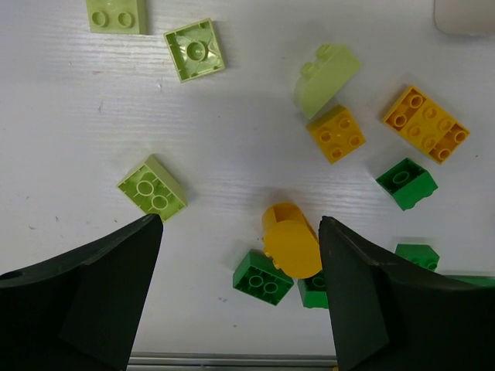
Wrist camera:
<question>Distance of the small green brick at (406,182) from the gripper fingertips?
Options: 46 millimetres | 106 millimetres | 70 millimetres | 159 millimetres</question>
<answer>159 millimetres</answer>
